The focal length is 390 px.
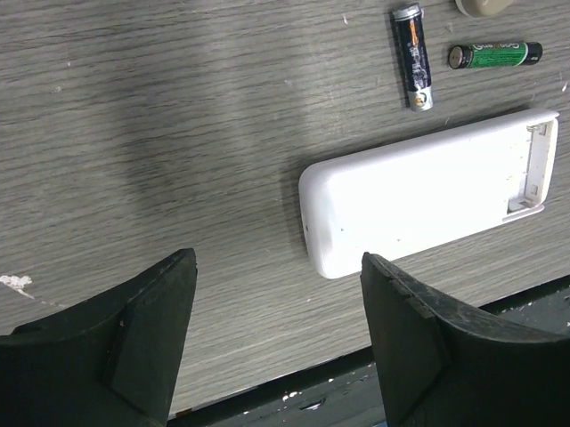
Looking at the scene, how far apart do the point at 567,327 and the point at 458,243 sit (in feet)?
0.48

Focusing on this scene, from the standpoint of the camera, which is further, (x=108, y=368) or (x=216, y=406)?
(x=216, y=406)

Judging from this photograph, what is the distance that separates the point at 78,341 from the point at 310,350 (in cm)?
16.6

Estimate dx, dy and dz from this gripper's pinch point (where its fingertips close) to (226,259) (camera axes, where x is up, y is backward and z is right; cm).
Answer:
(-0.2, -2.7, -2.3)

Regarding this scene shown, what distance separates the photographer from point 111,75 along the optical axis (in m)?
0.13

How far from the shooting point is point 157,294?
0.11 meters

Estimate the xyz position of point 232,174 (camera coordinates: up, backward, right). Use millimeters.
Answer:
(16, -161, -22)

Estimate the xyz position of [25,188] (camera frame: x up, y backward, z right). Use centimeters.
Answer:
(0.9, -13.9, -9.5)

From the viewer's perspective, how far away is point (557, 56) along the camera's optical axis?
18.6 cm

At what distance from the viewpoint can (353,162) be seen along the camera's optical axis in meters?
0.16

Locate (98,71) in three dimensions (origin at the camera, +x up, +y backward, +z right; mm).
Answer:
(49, -132, -65)

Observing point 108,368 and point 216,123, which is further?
point 216,123

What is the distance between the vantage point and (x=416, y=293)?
0.320 feet

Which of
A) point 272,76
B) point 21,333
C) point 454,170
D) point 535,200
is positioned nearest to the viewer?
point 21,333

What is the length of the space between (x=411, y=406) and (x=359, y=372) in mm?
149

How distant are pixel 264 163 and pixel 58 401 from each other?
0.385 feet

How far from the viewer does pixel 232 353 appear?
198mm

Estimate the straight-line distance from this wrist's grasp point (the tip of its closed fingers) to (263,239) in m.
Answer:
0.03

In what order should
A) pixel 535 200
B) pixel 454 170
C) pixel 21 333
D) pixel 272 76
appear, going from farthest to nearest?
pixel 535 200 → pixel 454 170 → pixel 272 76 → pixel 21 333

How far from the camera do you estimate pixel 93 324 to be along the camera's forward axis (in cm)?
7.6

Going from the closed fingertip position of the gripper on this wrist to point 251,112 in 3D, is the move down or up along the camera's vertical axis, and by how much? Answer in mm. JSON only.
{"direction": "up", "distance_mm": 59}

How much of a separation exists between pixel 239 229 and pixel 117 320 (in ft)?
0.30

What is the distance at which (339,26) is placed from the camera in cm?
15.0

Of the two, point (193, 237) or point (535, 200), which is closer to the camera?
point (193, 237)

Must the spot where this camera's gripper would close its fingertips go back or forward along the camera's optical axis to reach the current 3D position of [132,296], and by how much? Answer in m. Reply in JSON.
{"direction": "back", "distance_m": 0.054}

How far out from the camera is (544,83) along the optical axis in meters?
0.19
